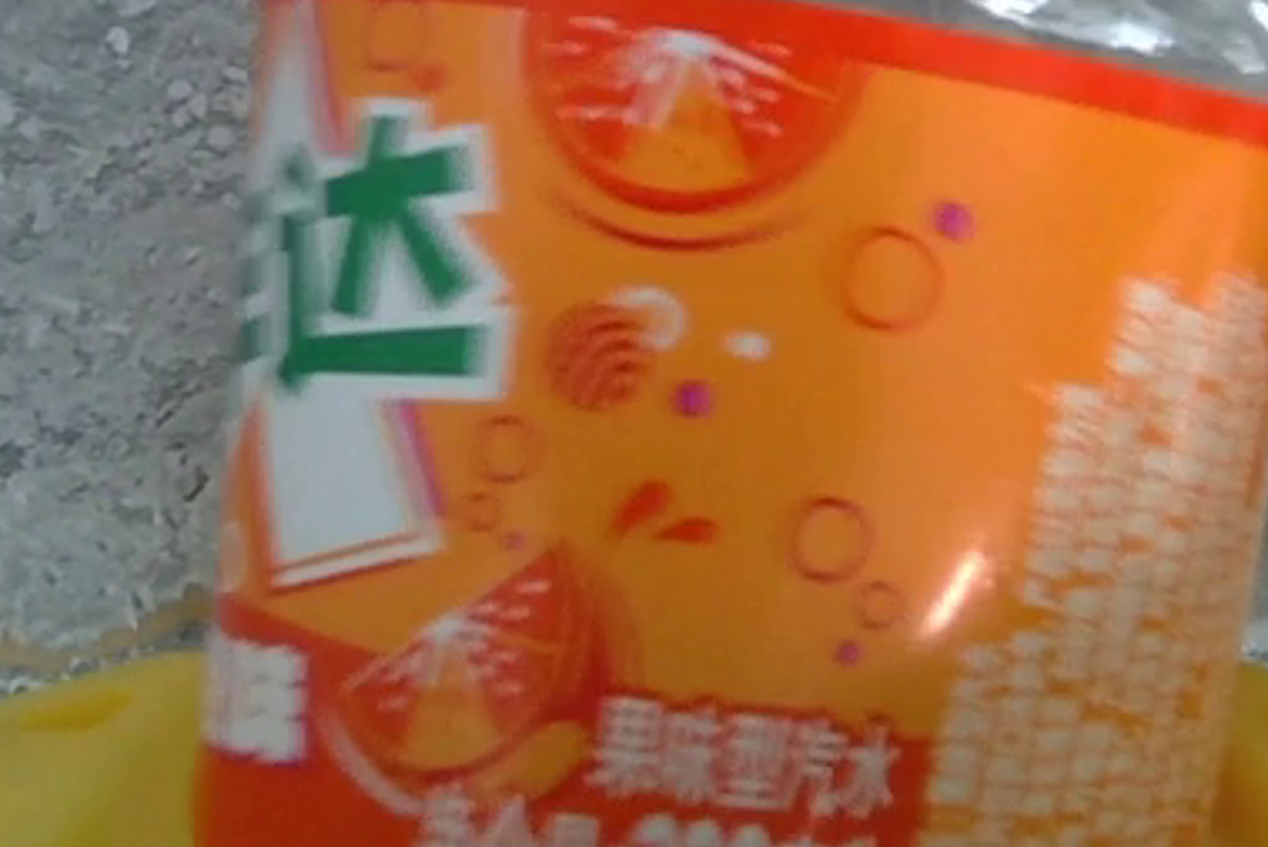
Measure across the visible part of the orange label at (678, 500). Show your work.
True size ≈ 4.8 cm
Edge pixels: (236, 437), (1250, 582)
Size in pixels = √((1250 − 236)² + (582 − 437)²) = 1024 px
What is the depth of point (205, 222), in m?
0.10
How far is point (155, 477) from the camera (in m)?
0.11
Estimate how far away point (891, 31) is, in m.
0.05
